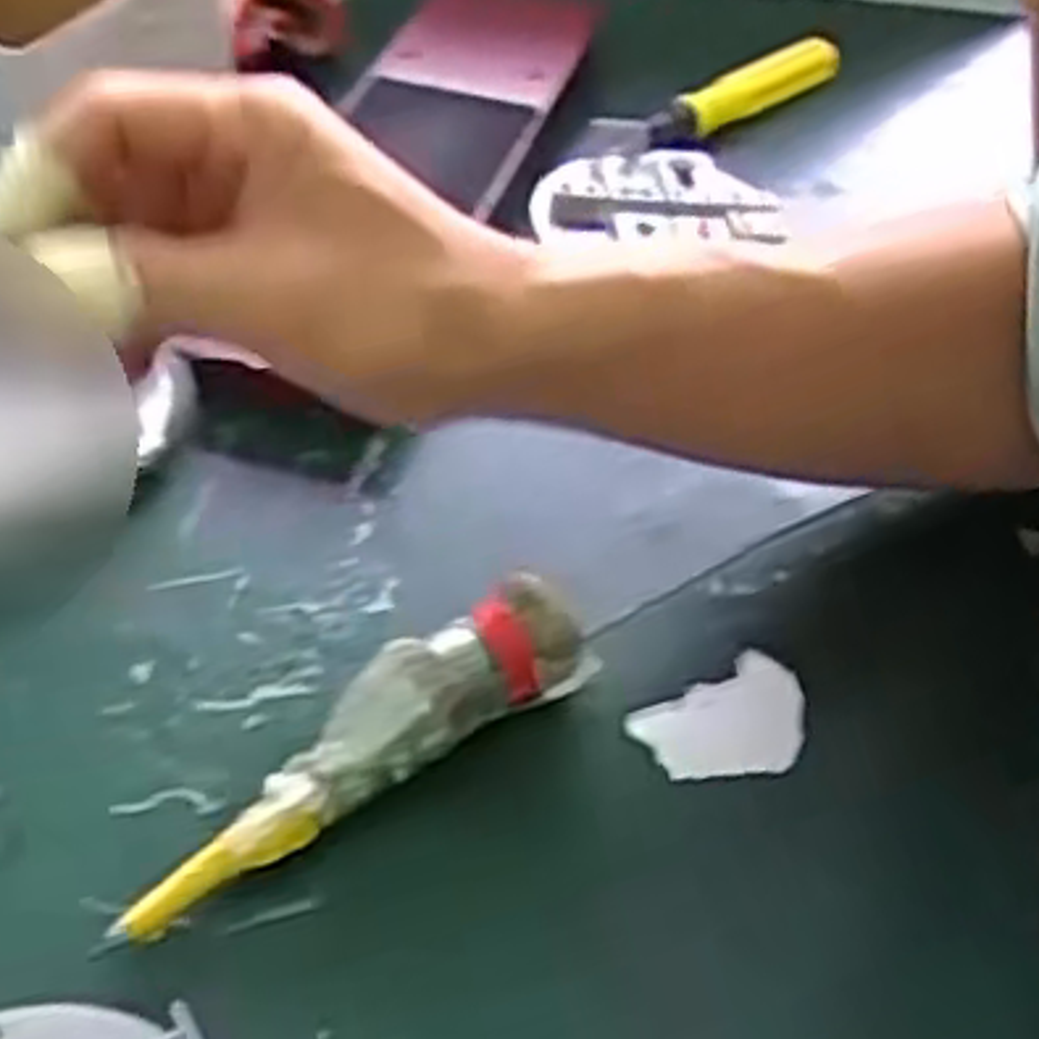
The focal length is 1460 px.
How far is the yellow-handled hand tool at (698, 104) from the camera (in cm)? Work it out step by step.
Edge pixels: (573, 155), (839, 53)
Actual span across the view ≈ 12.9 cm
Apparent span = √((839 - 573)² + (155 - 53)²) = 285 px
Distance from the camera = focal length × actual span / apparent span = 1460 × 12.9 / 285 = 66.1 cm
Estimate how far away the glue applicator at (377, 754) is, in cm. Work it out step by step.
Edge pixels: (104, 937), (589, 651)
Actual span across the view ≈ 15.9 cm
Apparent span = √((589 - 104)² + (937 - 651)²) = 563 px
Distance from the camera = focal length × actual span / apparent span = 1460 × 15.9 / 563 = 41.2 cm
